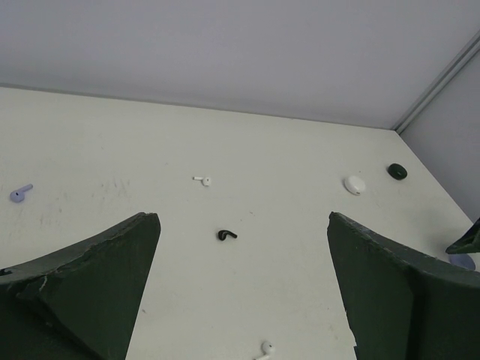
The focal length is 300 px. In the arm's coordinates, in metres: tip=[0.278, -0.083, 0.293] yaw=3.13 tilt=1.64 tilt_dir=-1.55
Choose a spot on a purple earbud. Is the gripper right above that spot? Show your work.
Purple earbud: at (17, 195)
Spot straight below the gripper: (163, 355)
Error right in the picture ≈ -0.233 m
Error up in the picture ≈ 0.169 m
Picture right, in the arm's axes = (cos(yaw), sin(yaw)) = (cos(3.13), sin(3.13)) = (-1.000, 0.012)
Picture up, in the arm's axes = (-sin(yaw), cos(yaw)) = (-0.012, -1.000)
Move = error right × picture right + error up × picture up = -0.233 × (-1.000, 0.012) + 0.169 × (-0.012, -1.000) = (0.231, -0.172) m
Target = tip + move = (0.278, -0.083) + (0.231, -0.172) = (0.509, -0.255) m
Distance to move = √(0.231² + (-0.172)²) = 0.288 m
Lined up (within 0.02 m)? 0.288 ≥ 0.02, so no
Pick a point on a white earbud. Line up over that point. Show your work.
White earbud: at (267, 348)
Spot straight below the gripper: (163, 355)
Error right in the picture ≈ 0.130 m
Error up in the picture ≈ 0.021 m
Picture right, in the arm's axes = (cos(yaw), sin(yaw)) = (cos(3.13), sin(3.13)) = (-1.000, 0.012)
Picture up, in the arm's axes = (-sin(yaw), cos(yaw)) = (-0.012, -1.000)
Move = error right × picture right + error up × picture up = 0.130 × (-1.000, 0.012) + 0.021 × (-0.012, -1.000) = (-0.130, -0.019) m
Target = tip + move = (0.278, -0.083) + (-0.130, -0.019) = (0.148, -0.102) m
Distance to move = √((-0.130)² + (-0.019)²) = 0.131 m
Already lined up (within 0.02 m)? 0.131 ≥ 0.02, so no
